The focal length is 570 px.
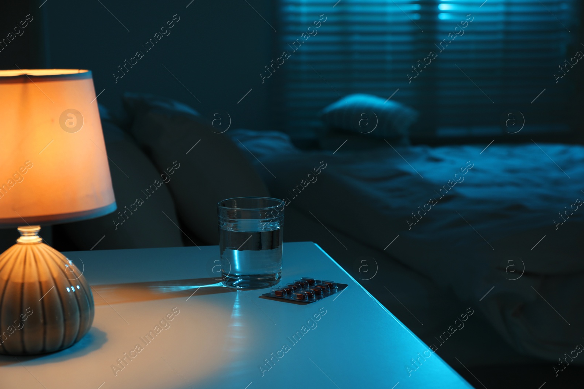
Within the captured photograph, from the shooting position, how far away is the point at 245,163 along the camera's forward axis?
141cm

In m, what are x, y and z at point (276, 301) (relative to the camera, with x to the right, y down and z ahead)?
(-0.02, 0.14, 0.76)

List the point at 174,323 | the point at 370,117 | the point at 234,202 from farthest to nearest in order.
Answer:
the point at 370,117 > the point at 234,202 > the point at 174,323

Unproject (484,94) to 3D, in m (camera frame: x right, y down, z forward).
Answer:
(1.25, -0.65, 3.70)

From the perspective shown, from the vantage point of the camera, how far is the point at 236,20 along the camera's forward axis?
330 cm

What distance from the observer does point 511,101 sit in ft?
12.3

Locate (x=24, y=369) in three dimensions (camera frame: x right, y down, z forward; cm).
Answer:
(-27, 17, 57)

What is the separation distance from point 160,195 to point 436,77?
2.75 metres

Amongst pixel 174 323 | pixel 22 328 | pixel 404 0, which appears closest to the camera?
pixel 22 328

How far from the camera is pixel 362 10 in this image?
3.49 meters

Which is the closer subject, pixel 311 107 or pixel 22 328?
pixel 22 328

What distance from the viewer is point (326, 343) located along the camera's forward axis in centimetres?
63

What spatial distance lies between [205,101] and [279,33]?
600 mm

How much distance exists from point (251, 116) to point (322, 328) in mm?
2856

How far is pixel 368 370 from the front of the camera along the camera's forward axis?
0.56 metres

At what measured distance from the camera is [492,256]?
125cm

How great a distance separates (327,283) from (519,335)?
59cm

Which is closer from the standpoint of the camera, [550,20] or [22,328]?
[22,328]

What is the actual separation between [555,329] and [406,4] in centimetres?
275

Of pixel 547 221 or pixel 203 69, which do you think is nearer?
pixel 547 221

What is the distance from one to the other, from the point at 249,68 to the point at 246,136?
98 cm

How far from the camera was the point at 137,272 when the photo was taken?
0.89 meters

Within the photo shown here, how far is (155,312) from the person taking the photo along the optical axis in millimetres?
717
